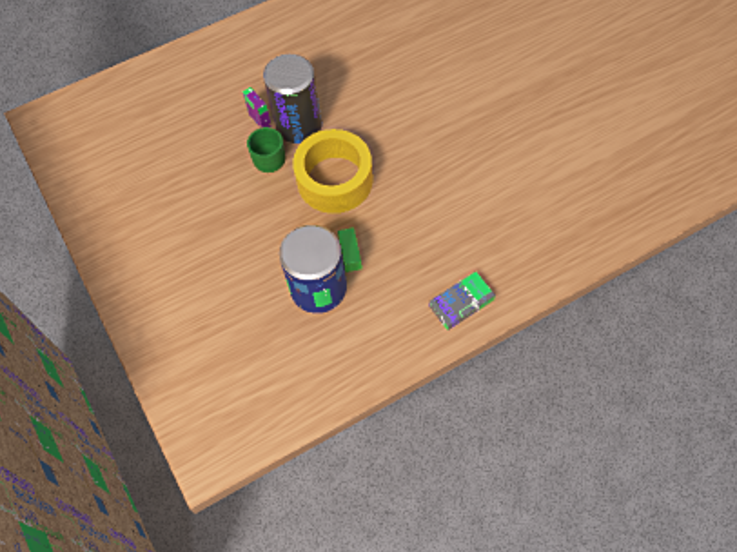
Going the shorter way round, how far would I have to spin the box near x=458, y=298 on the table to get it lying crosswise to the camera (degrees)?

34 degrees.

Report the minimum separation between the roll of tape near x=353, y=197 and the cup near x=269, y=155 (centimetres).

2.4 cm.

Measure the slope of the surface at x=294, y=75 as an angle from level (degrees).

1 degree.

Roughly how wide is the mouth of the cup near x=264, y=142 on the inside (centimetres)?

4.3 cm.

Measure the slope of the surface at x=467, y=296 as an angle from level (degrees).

1 degree.

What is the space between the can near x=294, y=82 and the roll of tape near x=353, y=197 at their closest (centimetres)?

2.1 cm.

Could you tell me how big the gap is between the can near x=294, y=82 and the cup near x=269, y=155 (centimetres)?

1.1 cm.

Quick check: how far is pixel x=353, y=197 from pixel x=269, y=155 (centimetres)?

12.9 cm.

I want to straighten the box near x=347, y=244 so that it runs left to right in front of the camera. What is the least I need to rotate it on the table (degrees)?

79 degrees.

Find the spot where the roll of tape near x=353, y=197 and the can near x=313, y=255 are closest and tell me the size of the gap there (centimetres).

7.7 cm.

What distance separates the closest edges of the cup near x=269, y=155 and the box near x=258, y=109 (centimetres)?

2.3 cm.

